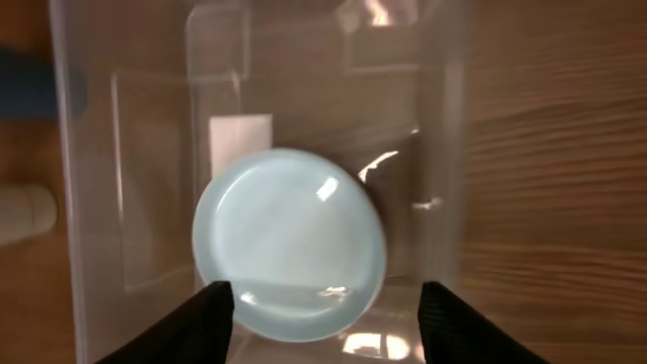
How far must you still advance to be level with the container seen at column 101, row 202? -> 0.292m
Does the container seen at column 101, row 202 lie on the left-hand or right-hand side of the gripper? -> left
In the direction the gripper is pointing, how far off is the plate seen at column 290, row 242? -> 0.199m
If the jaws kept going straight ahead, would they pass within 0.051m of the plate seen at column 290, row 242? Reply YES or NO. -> NO
